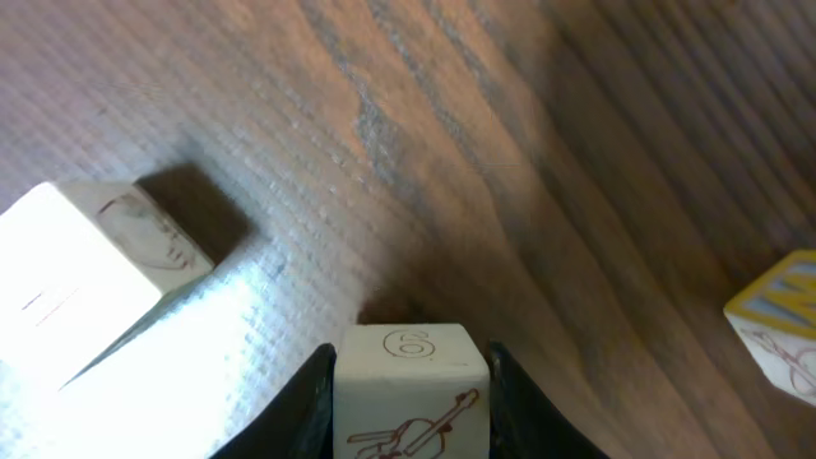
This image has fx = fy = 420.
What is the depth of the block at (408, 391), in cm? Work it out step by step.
Real size ≈ 2.9 cm
Opposite edges: (334, 391), (487, 391)
Size in pixels = 487 - 334 = 153 px
Depth = focal length * real size / size in pixels = 420 * 2.9 / 153 = 8.0 cm
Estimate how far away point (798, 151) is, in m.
0.121
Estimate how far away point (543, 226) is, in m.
0.116
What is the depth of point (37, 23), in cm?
9.9
